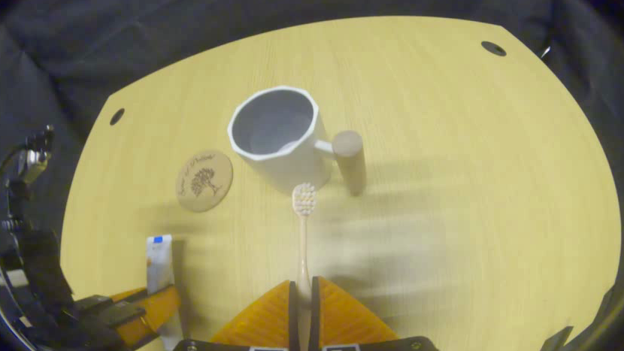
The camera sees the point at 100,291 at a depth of 239 mm.
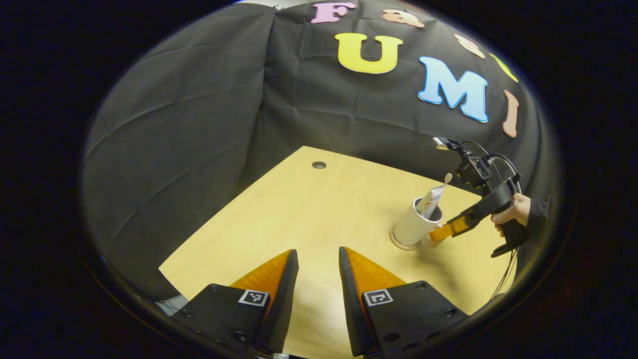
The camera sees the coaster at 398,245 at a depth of 374 mm.
